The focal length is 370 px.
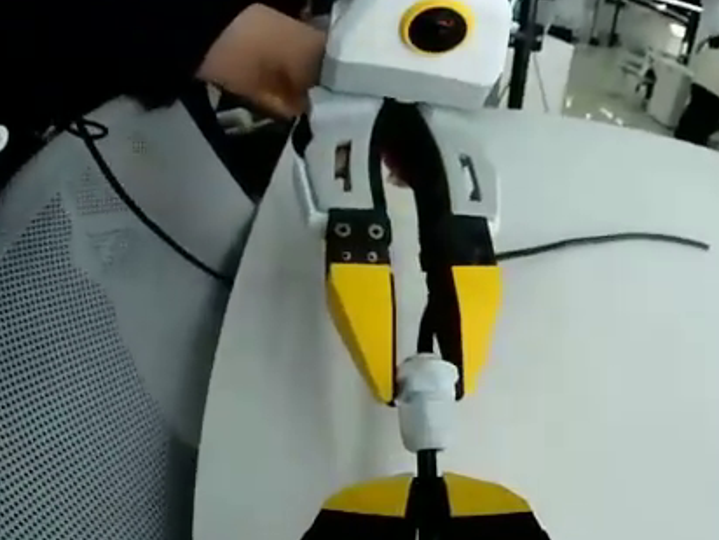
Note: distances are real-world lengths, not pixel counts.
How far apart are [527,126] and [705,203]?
0.989 feet

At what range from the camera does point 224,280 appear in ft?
0.956

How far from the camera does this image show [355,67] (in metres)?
0.139

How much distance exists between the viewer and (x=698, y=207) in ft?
1.124

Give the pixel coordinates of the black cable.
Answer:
[430,460]

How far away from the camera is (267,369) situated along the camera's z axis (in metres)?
0.221

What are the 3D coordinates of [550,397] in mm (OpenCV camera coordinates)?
(113, 76, 190)

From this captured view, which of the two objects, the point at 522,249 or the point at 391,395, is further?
the point at 522,249

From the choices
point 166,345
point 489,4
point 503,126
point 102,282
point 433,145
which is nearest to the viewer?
point 489,4

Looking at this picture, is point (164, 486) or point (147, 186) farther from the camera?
point (147, 186)

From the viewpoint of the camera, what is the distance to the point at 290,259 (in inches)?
11.58

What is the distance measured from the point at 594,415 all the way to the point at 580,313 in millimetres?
83

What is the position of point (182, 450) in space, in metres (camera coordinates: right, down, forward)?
(-0.116, 0.109, 0.195)

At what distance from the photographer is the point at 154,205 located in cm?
24.2

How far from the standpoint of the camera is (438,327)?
14.1 centimetres

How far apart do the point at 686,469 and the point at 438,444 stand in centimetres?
18.6

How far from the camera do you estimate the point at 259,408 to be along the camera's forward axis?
0.202 m

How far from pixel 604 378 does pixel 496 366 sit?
0.076 metres
